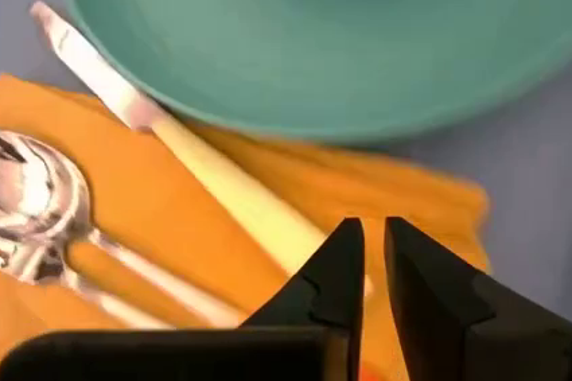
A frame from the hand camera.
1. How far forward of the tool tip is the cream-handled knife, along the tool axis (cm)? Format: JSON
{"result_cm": 4.8}
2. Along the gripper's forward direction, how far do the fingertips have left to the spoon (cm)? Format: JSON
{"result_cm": 6.2}
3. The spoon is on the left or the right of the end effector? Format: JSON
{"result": "left"}
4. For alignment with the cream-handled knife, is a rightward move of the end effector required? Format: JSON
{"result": false}
